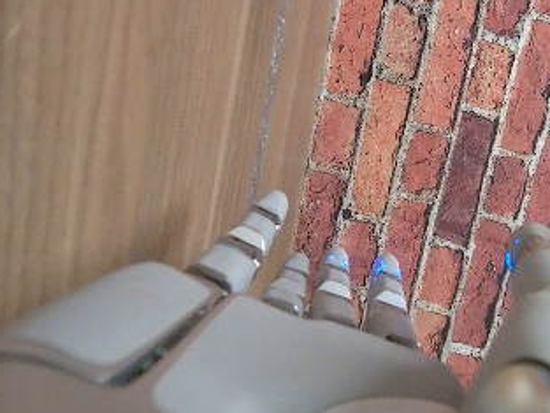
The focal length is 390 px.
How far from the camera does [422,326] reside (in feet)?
1.86

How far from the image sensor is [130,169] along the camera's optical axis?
0.17 m

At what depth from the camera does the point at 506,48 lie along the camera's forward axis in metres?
0.52

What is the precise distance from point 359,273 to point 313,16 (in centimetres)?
33.1

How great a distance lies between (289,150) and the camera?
44.0 cm

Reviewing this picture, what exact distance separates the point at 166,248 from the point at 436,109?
1.525 feet

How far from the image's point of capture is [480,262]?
543 millimetres

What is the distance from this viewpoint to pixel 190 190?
226mm

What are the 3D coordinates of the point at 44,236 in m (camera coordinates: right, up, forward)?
(-0.065, -0.009, 0.137)

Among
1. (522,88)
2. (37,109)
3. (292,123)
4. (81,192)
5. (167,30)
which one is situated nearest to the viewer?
(37,109)

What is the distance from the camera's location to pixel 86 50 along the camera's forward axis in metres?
0.14

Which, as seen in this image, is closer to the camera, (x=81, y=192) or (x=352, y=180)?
(x=81, y=192)

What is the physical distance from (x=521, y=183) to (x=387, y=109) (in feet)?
0.75

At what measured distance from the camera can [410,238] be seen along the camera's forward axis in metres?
0.56

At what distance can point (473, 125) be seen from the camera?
0.53 metres

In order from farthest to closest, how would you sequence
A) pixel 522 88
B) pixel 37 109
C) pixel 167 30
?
pixel 522 88
pixel 167 30
pixel 37 109

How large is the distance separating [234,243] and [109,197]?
0.06m

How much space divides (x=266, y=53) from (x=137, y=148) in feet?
0.53

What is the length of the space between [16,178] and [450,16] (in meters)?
0.57

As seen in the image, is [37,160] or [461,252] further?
[461,252]

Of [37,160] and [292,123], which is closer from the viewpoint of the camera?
[37,160]

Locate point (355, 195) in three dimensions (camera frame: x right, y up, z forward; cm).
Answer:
(12.2, 1.5, 57.7)

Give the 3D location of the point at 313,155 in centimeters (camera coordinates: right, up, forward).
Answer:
(6.0, 6.9, 58.4)
